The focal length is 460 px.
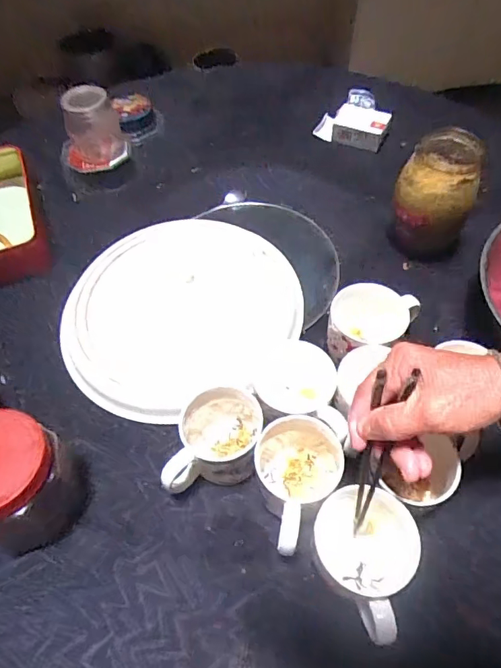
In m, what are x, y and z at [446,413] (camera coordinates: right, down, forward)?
(0.137, 0.055, 0.325)

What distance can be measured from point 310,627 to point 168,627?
12.7 cm

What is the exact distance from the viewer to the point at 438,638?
409 mm

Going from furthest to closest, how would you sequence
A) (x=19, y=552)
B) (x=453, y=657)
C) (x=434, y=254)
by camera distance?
(x=434, y=254)
(x=19, y=552)
(x=453, y=657)

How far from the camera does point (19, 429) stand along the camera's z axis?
0.414m

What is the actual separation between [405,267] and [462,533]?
13.72 inches

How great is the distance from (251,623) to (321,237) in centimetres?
50.3

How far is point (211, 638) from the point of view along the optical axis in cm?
41.1

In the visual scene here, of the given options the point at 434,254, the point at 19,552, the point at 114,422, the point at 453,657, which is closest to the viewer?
the point at 453,657

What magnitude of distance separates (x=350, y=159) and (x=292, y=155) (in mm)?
101

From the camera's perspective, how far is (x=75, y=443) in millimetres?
520

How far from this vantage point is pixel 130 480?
49.5 cm

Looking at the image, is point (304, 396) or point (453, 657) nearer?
point (453, 657)

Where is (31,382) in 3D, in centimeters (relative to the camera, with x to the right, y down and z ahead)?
(-26.7, 5.9, 56.5)

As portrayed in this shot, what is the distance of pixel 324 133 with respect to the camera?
0.829 metres

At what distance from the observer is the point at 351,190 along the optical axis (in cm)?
74.4

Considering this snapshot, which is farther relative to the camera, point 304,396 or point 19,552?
point 304,396

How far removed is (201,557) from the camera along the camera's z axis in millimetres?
451

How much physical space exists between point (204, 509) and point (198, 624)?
3.92 inches

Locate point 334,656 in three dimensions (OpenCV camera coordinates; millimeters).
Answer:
(73, 282, 407)

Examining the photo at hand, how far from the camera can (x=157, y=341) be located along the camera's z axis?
0.571 m

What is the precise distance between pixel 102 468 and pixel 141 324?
0.583ft

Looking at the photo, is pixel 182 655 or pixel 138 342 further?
pixel 138 342
